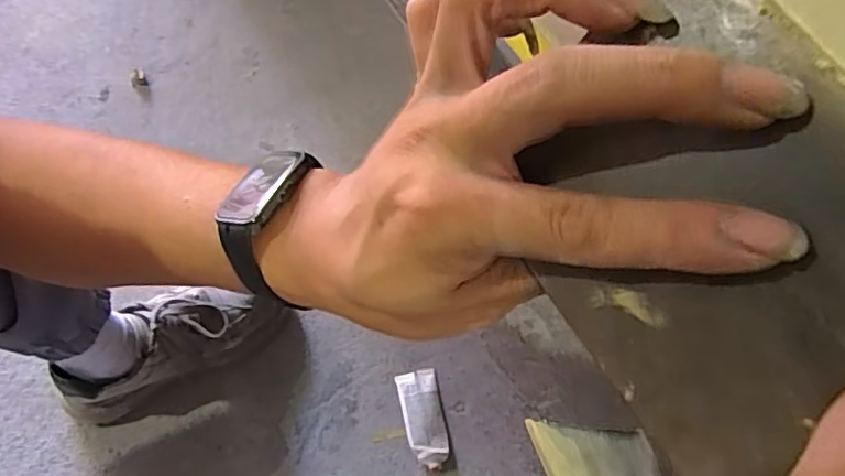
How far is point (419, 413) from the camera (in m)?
0.687
